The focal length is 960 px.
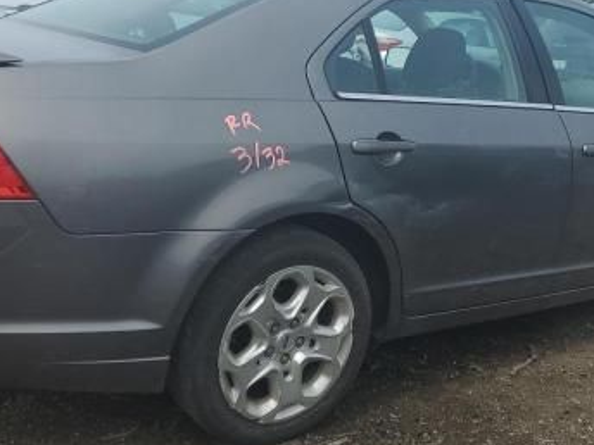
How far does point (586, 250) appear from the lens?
3825 mm

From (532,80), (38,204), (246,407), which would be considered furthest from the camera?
(532,80)

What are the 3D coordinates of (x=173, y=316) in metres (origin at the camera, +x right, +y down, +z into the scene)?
(-0.34, 0.26, 2.70)

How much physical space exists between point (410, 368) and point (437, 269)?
58 centimetres

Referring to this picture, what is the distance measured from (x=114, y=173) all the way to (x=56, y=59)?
38 cm

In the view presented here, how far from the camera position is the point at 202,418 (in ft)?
9.42

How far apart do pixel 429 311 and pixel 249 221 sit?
91cm

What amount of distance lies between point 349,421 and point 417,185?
82cm

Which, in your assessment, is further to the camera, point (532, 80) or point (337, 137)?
point (532, 80)

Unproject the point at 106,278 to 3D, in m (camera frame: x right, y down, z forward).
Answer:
(-0.51, 0.15, 2.59)

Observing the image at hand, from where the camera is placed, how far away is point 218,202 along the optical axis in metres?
2.71

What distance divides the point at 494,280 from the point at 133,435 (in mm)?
1395

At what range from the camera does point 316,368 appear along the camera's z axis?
10.2ft

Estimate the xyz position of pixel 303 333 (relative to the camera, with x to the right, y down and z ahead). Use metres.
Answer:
(0.02, 0.35, 3.02)

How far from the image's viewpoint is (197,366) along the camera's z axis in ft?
9.17

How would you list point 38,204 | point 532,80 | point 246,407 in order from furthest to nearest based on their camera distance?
point 532,80 → point 246,407 → point 38,204

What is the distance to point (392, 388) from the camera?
353 centimetres

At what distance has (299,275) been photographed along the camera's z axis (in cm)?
296

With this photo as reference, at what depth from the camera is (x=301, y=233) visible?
2927 mm

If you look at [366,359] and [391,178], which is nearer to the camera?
[391,178]

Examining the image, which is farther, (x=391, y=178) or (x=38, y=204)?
(x=391, y=178)

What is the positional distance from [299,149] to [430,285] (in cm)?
77

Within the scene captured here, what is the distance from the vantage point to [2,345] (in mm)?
2553
